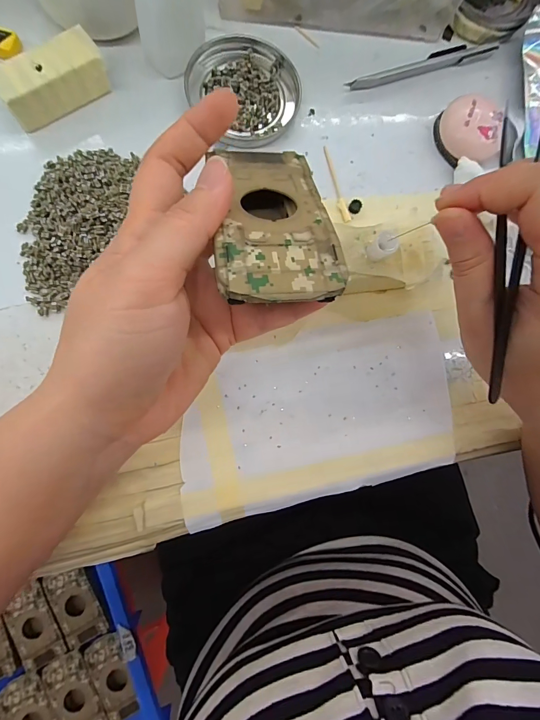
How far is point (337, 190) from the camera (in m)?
0.256
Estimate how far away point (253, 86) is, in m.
0.252
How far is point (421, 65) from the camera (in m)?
0.270
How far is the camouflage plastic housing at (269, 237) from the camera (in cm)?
15.4
